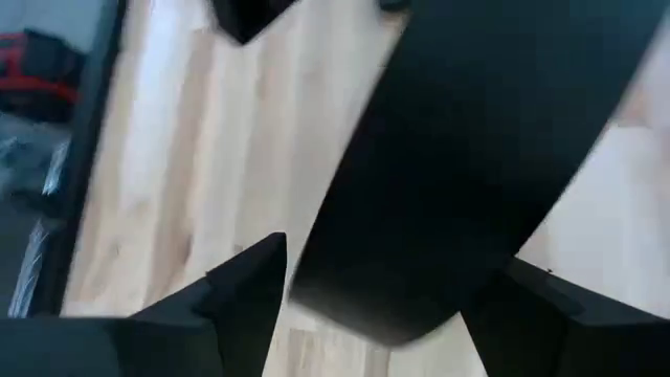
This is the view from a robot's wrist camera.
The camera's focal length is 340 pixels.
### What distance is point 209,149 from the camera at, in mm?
359

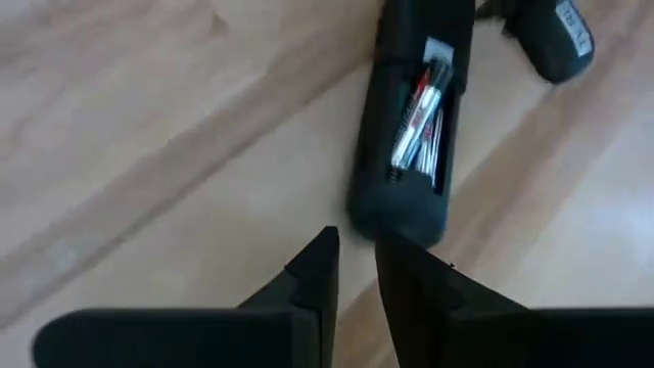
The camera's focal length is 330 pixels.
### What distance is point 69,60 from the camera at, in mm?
112

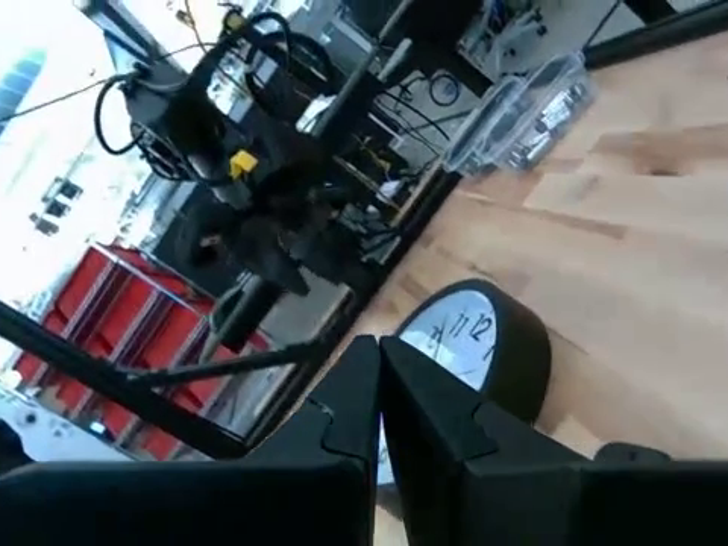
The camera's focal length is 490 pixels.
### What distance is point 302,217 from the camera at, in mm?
534

